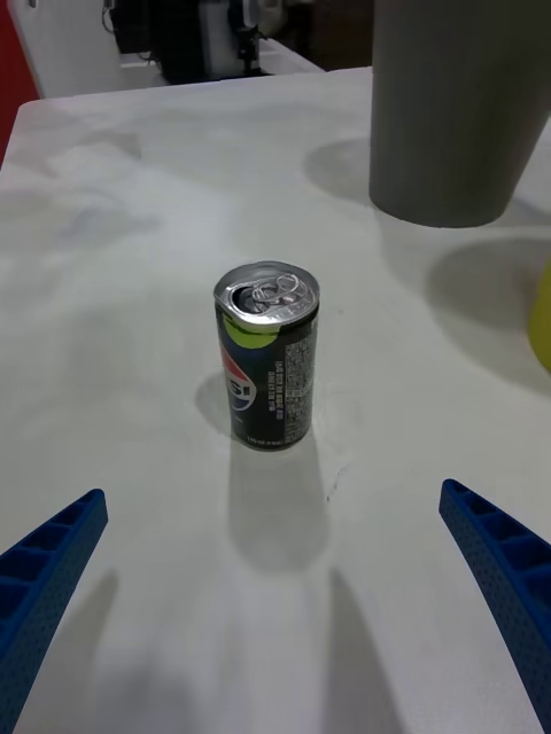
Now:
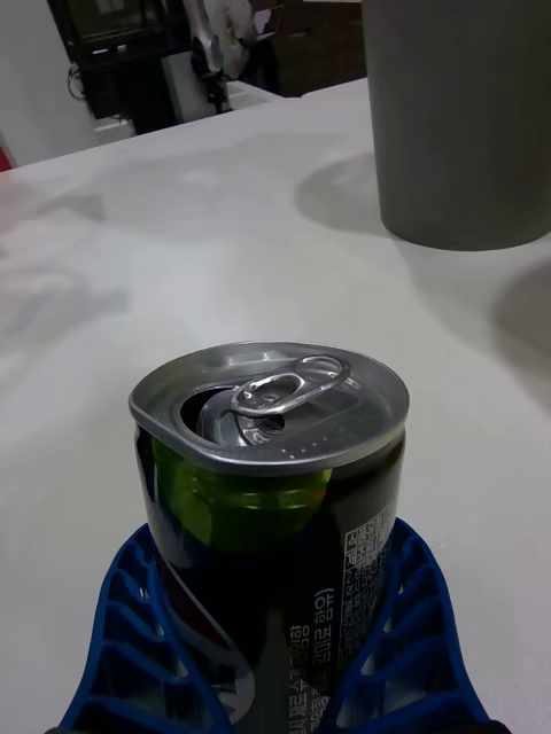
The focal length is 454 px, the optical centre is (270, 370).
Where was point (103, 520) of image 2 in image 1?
[140, 358]
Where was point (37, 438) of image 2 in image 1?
[91, 307]
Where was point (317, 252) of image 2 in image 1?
[313, 211]
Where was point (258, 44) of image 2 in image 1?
[298, 6]
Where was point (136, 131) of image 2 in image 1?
[164, 74]
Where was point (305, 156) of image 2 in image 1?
[319, 131]
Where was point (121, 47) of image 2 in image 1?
out of view
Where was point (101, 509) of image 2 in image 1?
[138, 353]
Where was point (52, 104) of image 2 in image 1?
[82, 32]
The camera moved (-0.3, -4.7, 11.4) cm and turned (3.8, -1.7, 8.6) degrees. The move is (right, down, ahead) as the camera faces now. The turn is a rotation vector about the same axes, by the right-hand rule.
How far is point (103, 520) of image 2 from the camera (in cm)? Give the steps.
In image 1: (140, 358)
Lens distortion: small
Without the rotation = (140, 358) rotated by (-3.8, 1.7, -8.6) degrees = (156, 406)
Disparity in y = 406 - 520 = -114 px
Pixels from centre = 406 - 370 = 36 px
Depth = (focal length × move down - pixels from centre × move ahead) / disparity = (454 × (-4.7) - 36 × 11.4) / (-114) = (-2133.8 - 410.4) / (-114) = -2544.2 / (-114) = 22.3 cm
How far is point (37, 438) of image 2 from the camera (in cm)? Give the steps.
In image 1: (91, 307)
Lens distortion: small
Without the rotation = (91, 307) rotated by (-3.8, 1.7, -8.6) degrees = (102, 364)
Disparity in y = 364 - 438 = -74 px
Pixels from centre = 364 - 370 = -6 px
Depth = (focal length × move down - pixels from centre × move ahead) / disparity = (454 × (-4.7) - (-6) × 11.4) / (-74) = (-2133.8 - (-68.4)) / (-74) = -2065.4 / (-74) = 27.9 cm
